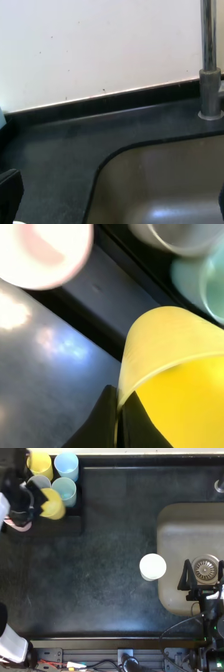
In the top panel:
Measured sideways from the fingers, the position of the sink basin located at x=203, y=180 is 11.9 cm to the right.
Projected onto the approach axis, the distance from the fingertips to the faucet located at x=208, y=56 comes to 27.0 cm.
Taken left-right from the claw, the faucet located at x=208, y=56 is located 12.4 cm to the right.
